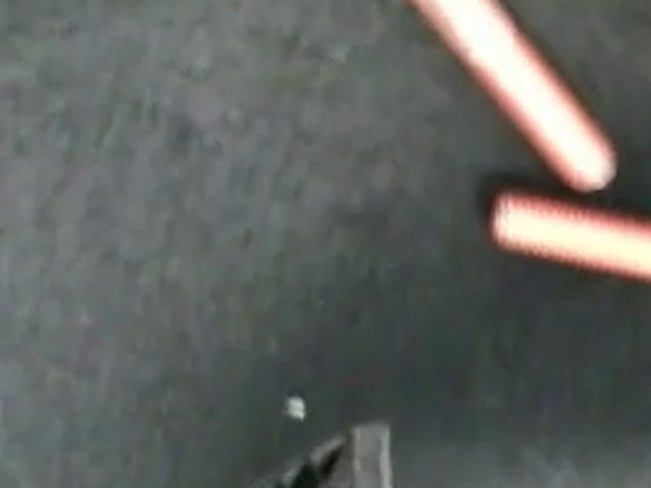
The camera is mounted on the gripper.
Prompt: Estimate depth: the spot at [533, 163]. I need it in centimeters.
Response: 17.2 centimeters

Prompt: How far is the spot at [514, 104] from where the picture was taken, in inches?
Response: 6.5 inches

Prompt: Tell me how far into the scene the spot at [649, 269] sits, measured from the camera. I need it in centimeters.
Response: 17.3 centimeters

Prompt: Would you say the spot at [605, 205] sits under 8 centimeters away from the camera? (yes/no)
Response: No

